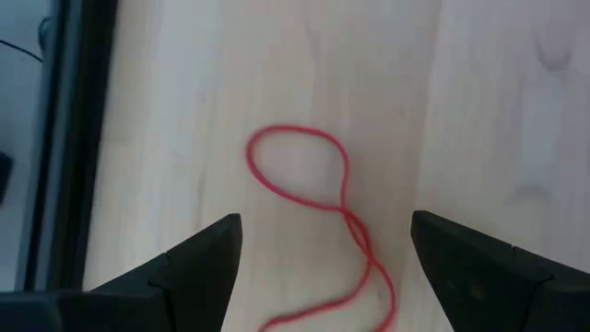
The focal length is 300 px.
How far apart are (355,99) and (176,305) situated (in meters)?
0.096

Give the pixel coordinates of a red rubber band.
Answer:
[340, 209]

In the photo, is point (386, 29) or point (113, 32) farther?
point (113, 32)

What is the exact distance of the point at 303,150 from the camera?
0.416 feet

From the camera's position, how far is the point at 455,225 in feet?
0.295

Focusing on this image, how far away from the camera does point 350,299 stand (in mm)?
121

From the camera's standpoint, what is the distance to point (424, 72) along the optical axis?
116 mm

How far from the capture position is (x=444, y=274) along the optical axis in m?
0.086

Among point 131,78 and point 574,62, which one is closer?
point 574,62

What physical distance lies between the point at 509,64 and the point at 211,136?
0.123 meters

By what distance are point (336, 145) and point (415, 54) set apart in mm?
47

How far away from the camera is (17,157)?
16.1 centimetres

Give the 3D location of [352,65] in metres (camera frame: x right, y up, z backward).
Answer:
(0.023, 0.043, -0.122)

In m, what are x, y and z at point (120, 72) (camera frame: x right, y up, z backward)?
(-0.089, 0.049, -0.149)

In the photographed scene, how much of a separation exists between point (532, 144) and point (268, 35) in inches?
4.41

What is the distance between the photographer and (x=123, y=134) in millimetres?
149

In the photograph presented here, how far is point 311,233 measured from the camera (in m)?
0.126

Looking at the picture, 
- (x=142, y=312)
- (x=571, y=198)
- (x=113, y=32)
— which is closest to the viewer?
(x=142, y=312)
